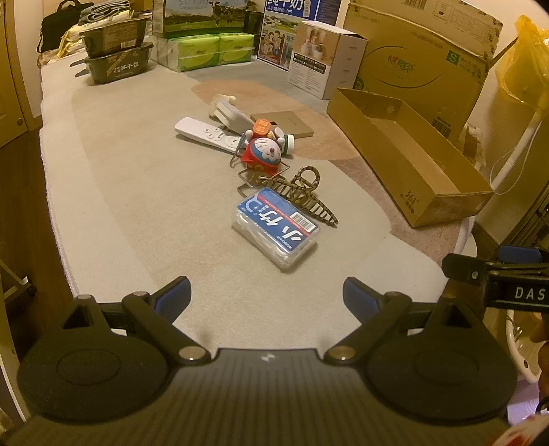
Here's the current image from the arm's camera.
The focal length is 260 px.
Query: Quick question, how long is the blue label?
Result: Approximately 0.075 m.
